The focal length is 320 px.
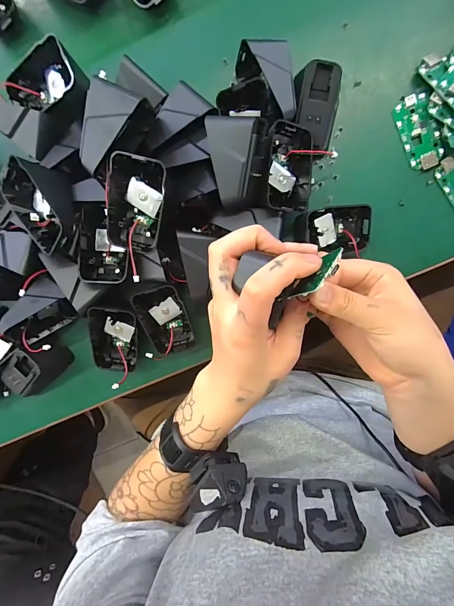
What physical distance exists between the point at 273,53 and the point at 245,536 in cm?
37.3

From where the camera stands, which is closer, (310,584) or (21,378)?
(310,584)

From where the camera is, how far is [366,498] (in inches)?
9.32

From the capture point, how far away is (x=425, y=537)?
0.623ft

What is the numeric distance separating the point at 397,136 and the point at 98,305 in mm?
322

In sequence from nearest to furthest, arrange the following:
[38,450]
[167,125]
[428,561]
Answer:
[428,561] → [167,125] → [38,450]

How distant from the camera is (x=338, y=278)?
0.738 ft

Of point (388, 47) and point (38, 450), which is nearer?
point (388, 47)

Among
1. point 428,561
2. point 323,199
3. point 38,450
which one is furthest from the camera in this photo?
point 38,450

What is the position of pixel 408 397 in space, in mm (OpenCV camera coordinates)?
(139, 72, 229)

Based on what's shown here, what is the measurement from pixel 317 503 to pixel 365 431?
5.31 inches

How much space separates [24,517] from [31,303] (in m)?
0.596

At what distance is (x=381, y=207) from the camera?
30.0cm

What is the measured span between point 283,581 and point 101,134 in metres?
0.329

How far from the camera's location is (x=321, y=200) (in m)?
0.306

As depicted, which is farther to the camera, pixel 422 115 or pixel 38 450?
pixel 38 450

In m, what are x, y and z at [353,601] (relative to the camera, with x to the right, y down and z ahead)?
(0.071, 0.167, 0.163)

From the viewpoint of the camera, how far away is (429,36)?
0.291 metres

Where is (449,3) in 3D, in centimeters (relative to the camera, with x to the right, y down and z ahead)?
(19.9, -26.5, 28.4)

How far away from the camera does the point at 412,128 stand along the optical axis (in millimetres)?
291

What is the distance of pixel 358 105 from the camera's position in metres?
0.296

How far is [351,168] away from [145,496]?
36.6 cm

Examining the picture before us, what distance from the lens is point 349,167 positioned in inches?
11.89
